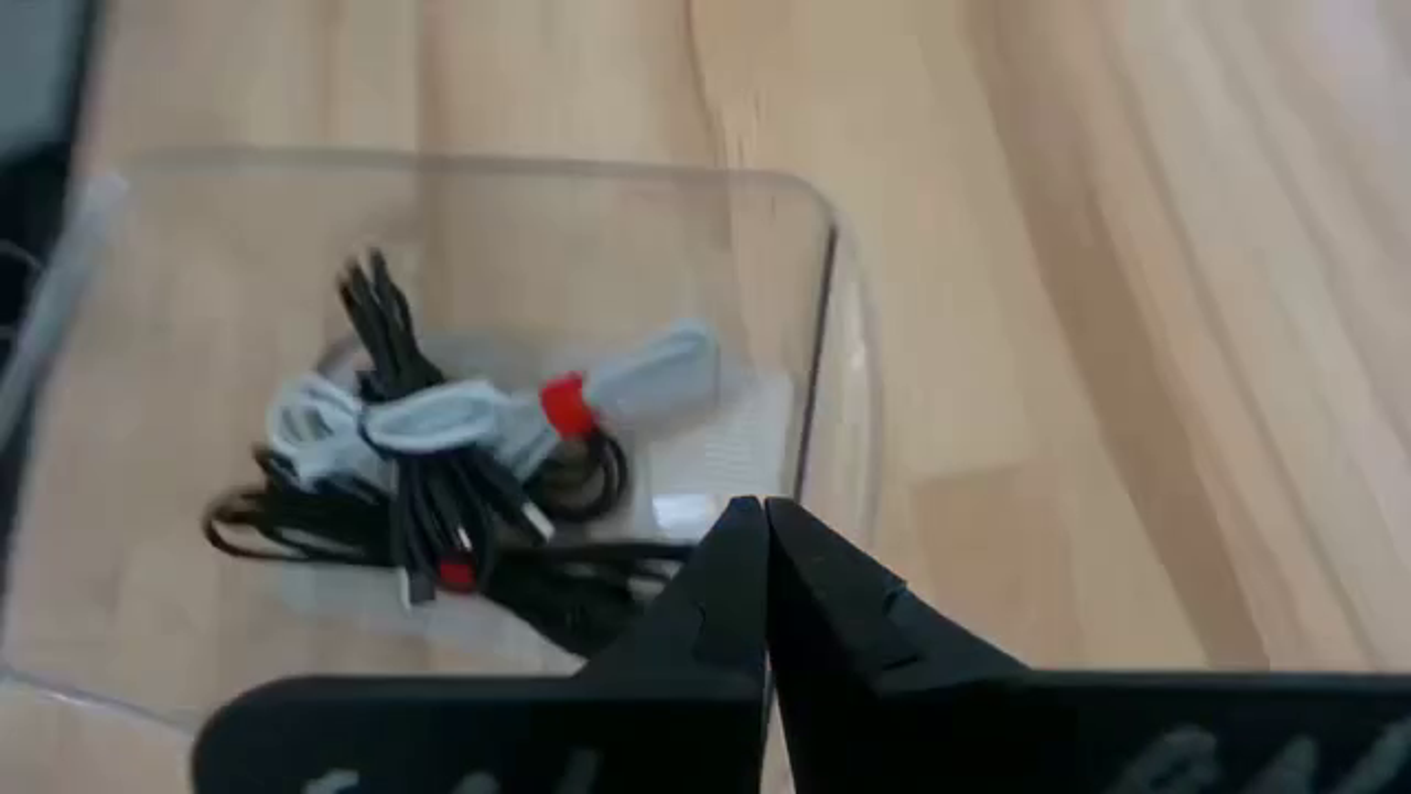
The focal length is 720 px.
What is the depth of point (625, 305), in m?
0.292
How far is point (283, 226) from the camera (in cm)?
34.0
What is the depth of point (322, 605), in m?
0.274
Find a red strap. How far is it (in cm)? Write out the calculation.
Location: (561, 395)
Edges: (559, 379), (575, 438)
Span in pixels = √((575 - 559)² + (438 - 379)²) = 61 px
True span ≈ 2.1 cm
Distance from the camera = focal length · true span / span in pixels = 720 · 2.1 / 61 = 24.8 cm
